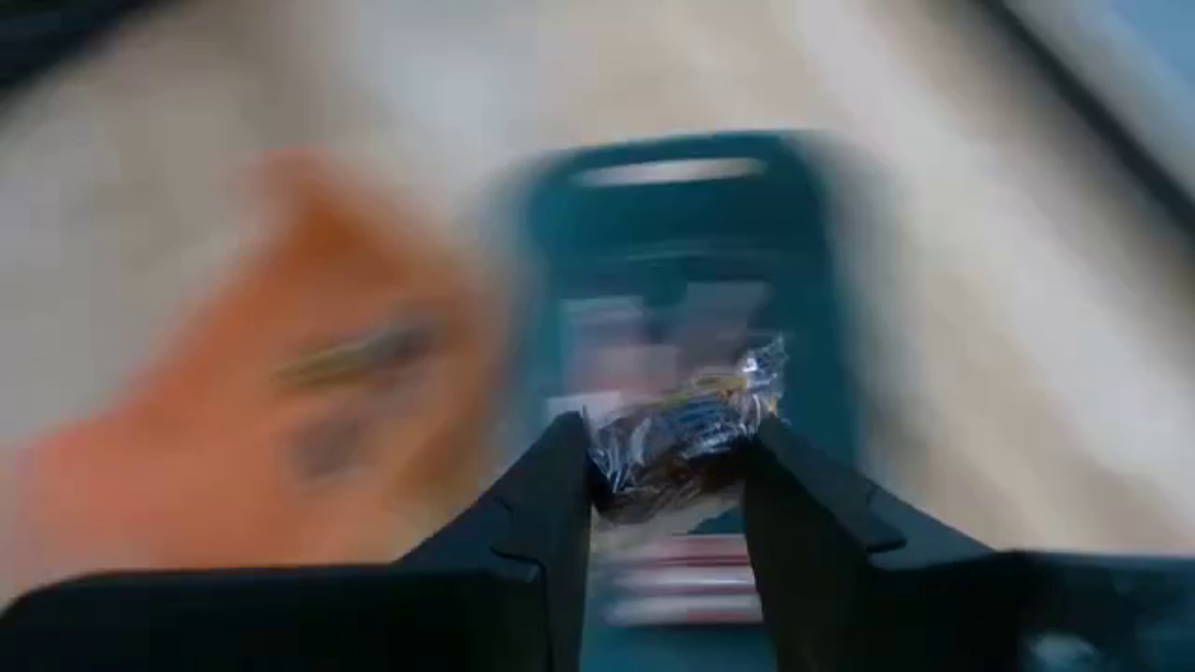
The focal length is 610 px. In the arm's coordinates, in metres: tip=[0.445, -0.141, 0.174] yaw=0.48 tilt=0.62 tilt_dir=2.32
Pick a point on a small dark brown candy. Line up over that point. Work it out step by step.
Small dark brown candy: at (682, 448)
Going straight down, the gripper lands at: (668, 440)
Gap right in the image ~ 0.003 m
Gap up in the image ~ -0.003 m
Image right, in the arm's axes = (cos(yaw), sin(yaw)) = (cos(0.48), sin(0.48)) = (0.887, 0.462)
Image up, in the arm's axes = (-sin(yaw), cos(yaw)) = (-0.462, 0.887)
Move = gap right * image right + gap up * image up = 0.003 * (0.887, 0.462) + (-0.003) * (-0.462, 0.887) = (0.004, -0.001) m
Target = tip + move = (0.445, -0.141) + (0.004, -0.001) = (0.449, -0.142) m
Length of the move = sqrt(0.004**2 + (-0.001)**2) = 0.004 m
Lined up before the move (within 0.02 m)? 0.004 < 0.02, so yes
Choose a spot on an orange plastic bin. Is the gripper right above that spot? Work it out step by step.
Orange plastic bin: at (281, 374)
Going straight down, the gripper lands at: (668, 440)
Gap right in the image ~ -0.218 m
Gap up in the image ~ 0.047 m
Image right, in the arm's axes = (cos(yaw), sin(yaw)) = (cos(0.48), sin(0.48)) = (0.887, 0.462)
Image up, in the arm's axes = (-sin(yaw), cos(yaw)) = (-0.462, 0.887)
Move = gap right * image right + gap up * image up = -0.218 * (0.887, 0.462) + 0.047 * (-0.462, 0.887) = (-0.215, -0.059) m
Target = tip + move = (0.445, -0.141) + (-0.215, -0.059) = (0.230, -0.200) m
Length of the move = sqrt((-0.215)**2 + (-0.059)**2) = 0.223 m
Lined up (within 0.02 m)? 0.223 >= 0.02, so no
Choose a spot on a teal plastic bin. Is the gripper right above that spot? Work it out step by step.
Teal plastic bin: at (674, 206)
Going straight down, the gripper lands at: (668, 440)
Gap right in the image ~ -0.011 m
Gap up in the image ~ 0.125 m
Image right, in the arm's axes = (cos(yaw), sin(yaw)) = (cos(0.48), sin(0.48)) = (0.887, 0.462)
Image up, in the arm's axes = (-sin(yaw), cos(yaw)) = (-0.462, 0.887)
Move = gap right * image right + gap up * image up = -0.011 * (0.887, 0.462) + 0.125 * (-0.462, 0.887) = (-0.068, 0.106) m
Target = tip + move = (0.445, -0.141) + (-0.068, 0.106) = (0.377, -0.035) m
Length of the move = sqrt((-0.068)**2 + 0.106**2) = 0.126 m
Lined up (within 0.02 m)? 0.126 >= 0.02, so no
